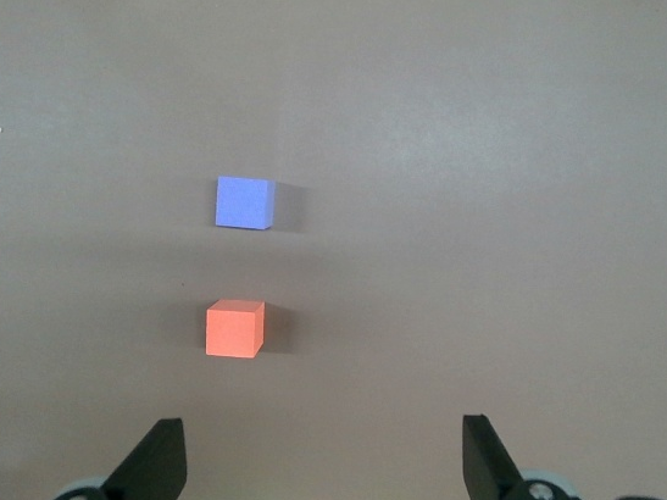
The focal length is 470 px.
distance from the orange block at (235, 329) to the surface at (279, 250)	12.0 cm
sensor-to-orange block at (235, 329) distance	60.5 cm
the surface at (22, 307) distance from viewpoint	68.2 cm
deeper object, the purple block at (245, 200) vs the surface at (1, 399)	the surface at (1, 399)
